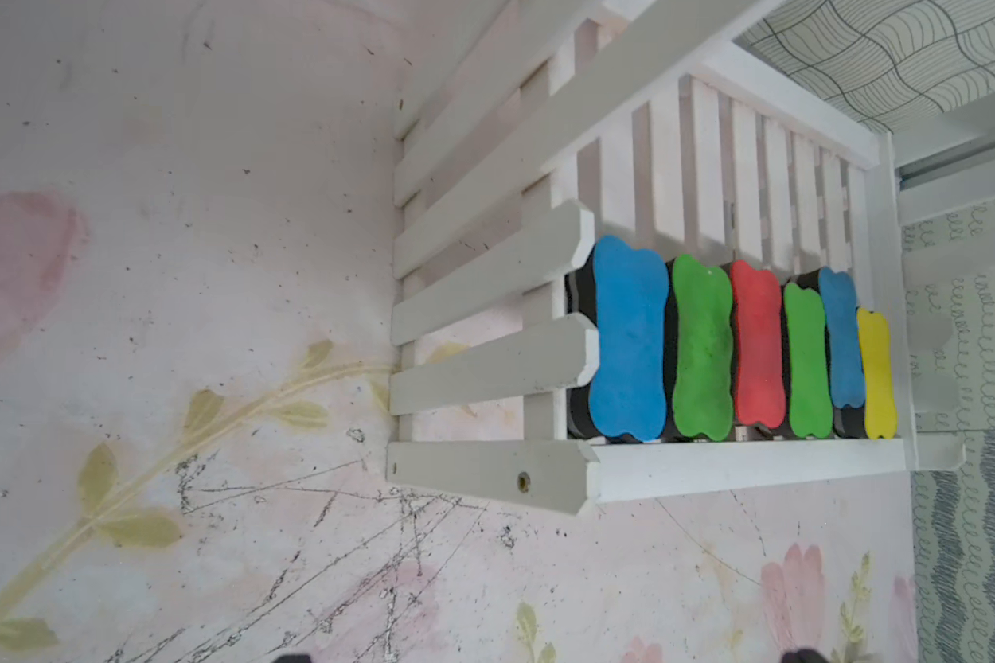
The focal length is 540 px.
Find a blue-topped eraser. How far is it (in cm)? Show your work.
Location: (835, 284)
Opposite edges: (834, 271), (851, 407)
Size in the image = √((851 − 834)² + (407 − 271)²) = 137 px
Real size ≈ 6.9 cm
Distance = focal length × real size / size in the image = 540 × 6.9 / 137 = 27.2 cm
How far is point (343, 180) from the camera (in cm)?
29.7
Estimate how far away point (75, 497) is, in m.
0.222
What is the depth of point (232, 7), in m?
0.272
